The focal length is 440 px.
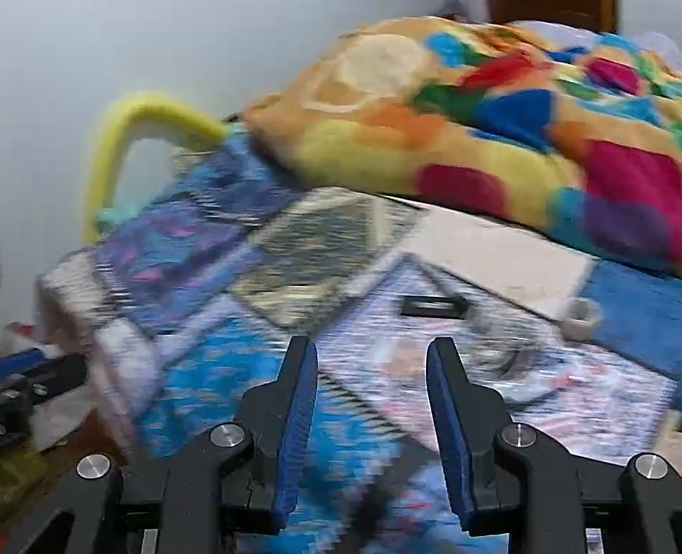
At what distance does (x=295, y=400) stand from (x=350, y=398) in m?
0.313

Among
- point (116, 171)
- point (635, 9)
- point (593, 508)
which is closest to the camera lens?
point (593, 508)

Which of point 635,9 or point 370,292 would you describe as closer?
point 370,292

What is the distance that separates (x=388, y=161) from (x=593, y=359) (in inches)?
16.00

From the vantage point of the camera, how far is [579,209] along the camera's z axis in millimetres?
485

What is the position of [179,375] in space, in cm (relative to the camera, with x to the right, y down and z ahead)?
(-18.0, 11.1, 46.4)

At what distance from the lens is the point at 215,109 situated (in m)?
1.441

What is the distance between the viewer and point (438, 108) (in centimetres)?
69.2

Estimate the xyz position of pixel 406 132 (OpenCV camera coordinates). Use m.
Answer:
(0.098, -0.216, 0.638)

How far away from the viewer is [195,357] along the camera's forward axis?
1.555 ft

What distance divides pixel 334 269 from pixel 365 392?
7.01 inches

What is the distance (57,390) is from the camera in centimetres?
17.6

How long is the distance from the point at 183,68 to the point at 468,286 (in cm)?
126.0

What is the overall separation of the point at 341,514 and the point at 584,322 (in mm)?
278

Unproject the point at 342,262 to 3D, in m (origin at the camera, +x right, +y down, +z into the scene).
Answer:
(0.002, -0.017, 0.534)

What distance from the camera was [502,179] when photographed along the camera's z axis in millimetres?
549

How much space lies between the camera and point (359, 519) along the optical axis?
34.2cm

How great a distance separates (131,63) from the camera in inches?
44.84

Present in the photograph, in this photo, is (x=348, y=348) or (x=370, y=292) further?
(x=370, y=292)

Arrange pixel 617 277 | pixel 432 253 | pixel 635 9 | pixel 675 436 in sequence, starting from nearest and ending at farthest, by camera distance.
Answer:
pixel 675 436
pixel 617 277
pixel 432 253
pixel 635 9

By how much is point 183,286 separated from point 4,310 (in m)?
0.963

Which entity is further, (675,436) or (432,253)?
(432,253)

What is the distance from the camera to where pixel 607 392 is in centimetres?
33.0
